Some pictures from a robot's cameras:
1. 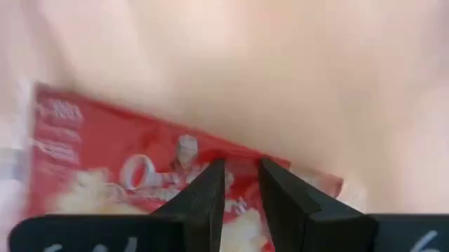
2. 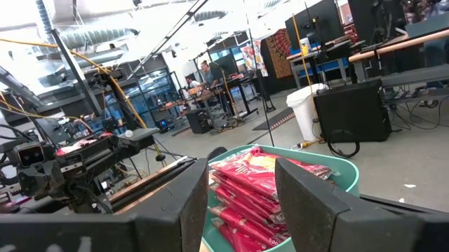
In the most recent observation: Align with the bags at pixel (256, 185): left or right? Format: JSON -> {"value": "right"}
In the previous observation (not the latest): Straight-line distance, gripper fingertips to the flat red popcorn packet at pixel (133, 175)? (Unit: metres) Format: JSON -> {"value_m": 0.053}
